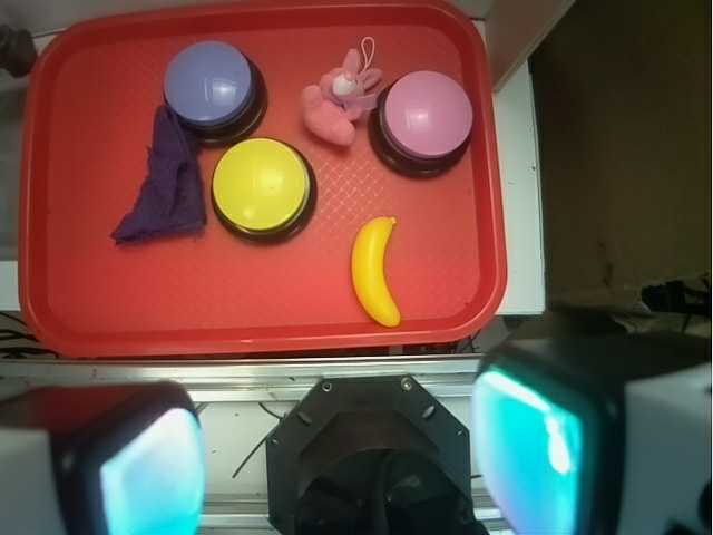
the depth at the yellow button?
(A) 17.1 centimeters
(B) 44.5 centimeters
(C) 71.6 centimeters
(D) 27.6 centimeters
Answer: (D) 27.6 centimeters
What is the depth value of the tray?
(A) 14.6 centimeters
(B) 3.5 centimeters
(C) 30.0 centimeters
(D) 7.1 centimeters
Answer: (C) 30.0 centimeters
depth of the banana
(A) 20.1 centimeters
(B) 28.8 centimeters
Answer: (B) 28.8 centimeters
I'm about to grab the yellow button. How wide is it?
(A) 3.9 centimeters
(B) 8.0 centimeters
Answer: (B) 8.0 centimeters
